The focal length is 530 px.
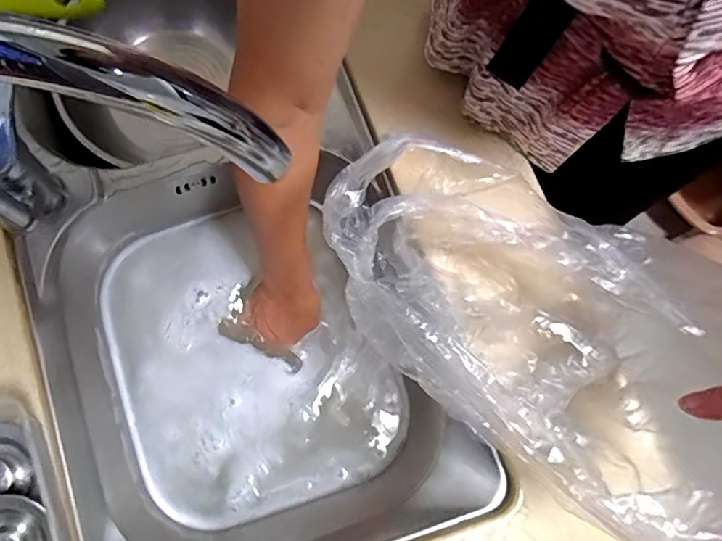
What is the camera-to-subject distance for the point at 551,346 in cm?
43.6

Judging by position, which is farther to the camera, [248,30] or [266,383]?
[266,383]

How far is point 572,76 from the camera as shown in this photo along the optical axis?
1.407 ft

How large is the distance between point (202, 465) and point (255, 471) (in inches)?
2.35

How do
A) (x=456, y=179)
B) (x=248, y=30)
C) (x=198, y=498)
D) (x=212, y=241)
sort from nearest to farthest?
(x=248, y=30)
(x=456, y=179)
(x=198, y=498)
(x=212, y=241)

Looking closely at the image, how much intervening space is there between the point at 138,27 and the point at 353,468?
595 mm

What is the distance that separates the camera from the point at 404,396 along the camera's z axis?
24.27 inches

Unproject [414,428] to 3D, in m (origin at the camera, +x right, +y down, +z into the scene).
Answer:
(0.054, 0.173, 0.602)

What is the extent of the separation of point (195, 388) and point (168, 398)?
33 millimetres

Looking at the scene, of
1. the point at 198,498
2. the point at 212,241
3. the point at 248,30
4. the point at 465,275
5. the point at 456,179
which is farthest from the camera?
the point at 212,241

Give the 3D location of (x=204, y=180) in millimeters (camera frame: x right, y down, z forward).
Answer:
(-168, -97, 545)

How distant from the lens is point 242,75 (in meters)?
0.352

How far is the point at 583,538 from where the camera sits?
1.572ft

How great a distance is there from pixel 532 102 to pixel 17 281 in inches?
19.23

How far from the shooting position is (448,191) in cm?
40.2

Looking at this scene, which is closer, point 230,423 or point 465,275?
point 465,275

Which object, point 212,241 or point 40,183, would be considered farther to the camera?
point 212,241

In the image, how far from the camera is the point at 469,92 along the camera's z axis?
1.657ft

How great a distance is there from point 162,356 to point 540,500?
40.7 centimetres

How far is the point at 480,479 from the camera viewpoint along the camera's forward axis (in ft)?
1.635

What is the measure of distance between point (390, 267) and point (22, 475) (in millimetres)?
357

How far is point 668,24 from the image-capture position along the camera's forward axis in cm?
28.3

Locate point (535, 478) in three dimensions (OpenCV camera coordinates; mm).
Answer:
(143, 176, 484)
